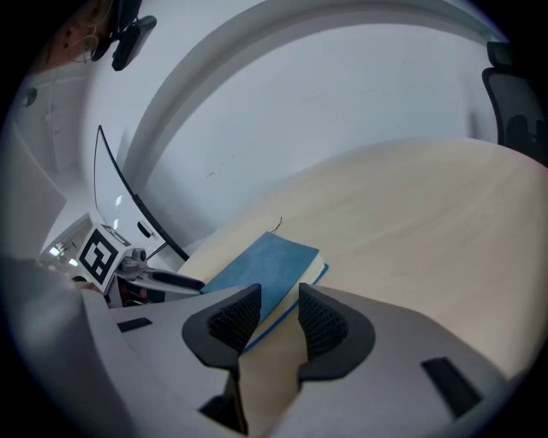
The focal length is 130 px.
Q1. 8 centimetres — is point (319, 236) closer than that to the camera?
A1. No

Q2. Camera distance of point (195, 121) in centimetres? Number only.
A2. 55.6

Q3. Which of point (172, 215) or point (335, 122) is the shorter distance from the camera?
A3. point (335, 122)

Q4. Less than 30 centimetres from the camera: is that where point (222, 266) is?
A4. Yes

